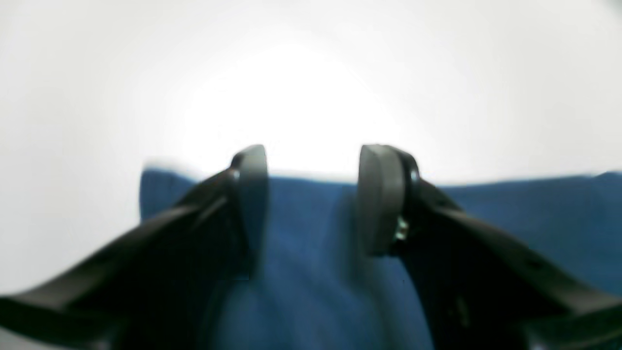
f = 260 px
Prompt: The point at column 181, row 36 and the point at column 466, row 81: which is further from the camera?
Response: The point at column 466, row 81.

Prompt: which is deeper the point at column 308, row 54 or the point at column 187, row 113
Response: The point at column 308, row 54.

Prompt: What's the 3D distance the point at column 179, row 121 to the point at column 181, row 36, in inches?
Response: Approx. 2.3 inches.

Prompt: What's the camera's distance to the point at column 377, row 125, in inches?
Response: Approx. 6.6 inches.

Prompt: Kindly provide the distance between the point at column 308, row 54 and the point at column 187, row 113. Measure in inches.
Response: Approx. 3.4 inches.

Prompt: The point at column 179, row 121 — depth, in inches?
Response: Approx. 5.8 inches.

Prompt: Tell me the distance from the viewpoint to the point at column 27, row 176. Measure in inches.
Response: Approx. 5.0 inches.

